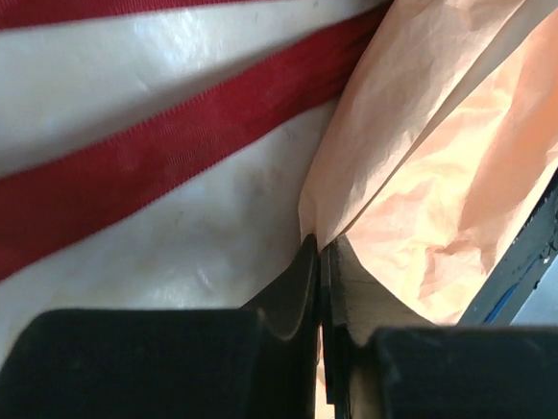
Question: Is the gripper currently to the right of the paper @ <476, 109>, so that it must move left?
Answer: No.

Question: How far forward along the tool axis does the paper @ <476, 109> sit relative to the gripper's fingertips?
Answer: To be level with the paper @ <476, 109>, the gripper must still advance 2.8 inches.

